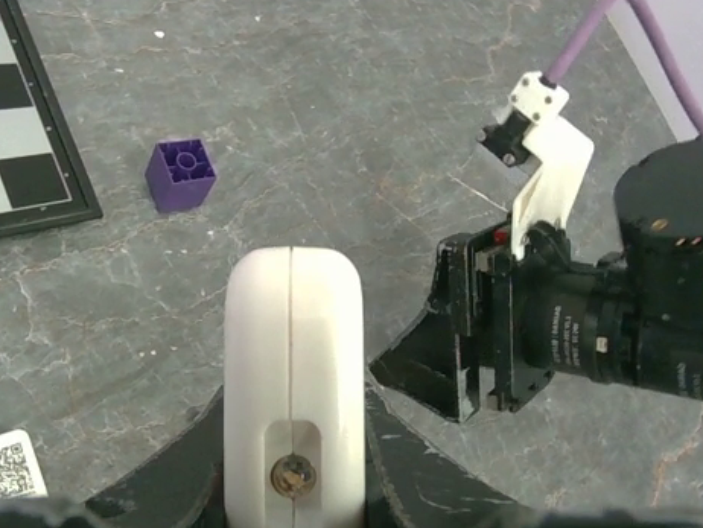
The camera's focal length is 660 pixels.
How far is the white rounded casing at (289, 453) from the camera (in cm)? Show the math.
Actual span ≈ 1.7 cm
Edge pixels: (224, 453), (364, 453)
Span in pixels = 364 - 224 = 140 px
Distance = focal length * actual span / span in pixels = 660 * 1.7 / 140 = 8.0 cm
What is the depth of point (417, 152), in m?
0.593
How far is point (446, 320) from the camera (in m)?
0.351
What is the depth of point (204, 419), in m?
0.107
